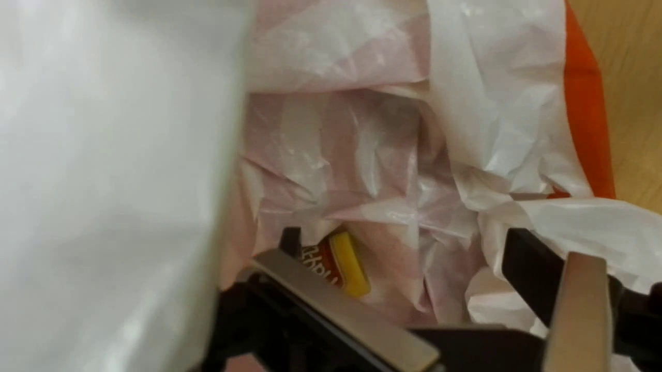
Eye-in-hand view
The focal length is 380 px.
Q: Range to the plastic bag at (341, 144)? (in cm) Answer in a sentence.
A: Measured from the camera, the plastic bag at (341, 144) is 19.5cm away.
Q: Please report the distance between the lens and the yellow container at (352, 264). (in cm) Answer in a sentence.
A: The yellow container at (352, 264) sits 20.6cm from the camera.
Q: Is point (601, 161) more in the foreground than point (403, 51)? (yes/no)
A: No.
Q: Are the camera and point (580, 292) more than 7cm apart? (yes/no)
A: Yes.
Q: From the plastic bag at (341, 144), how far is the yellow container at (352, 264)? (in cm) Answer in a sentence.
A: Going straight from the plastic bag at (341, 144) to the yellow container at (352, 264) covers 6.5cm.
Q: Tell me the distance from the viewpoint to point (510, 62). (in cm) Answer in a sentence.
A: The photo places point (510, 62) at a depth of 14.9cm.
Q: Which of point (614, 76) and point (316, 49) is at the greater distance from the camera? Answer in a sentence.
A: Of point (614, 76) and point (316, 49), the one with the larger depth is point (614, 76).
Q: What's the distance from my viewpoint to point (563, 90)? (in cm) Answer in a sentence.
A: Seen from the camera, point (563, 90) lies at a depth of 15.8cm.
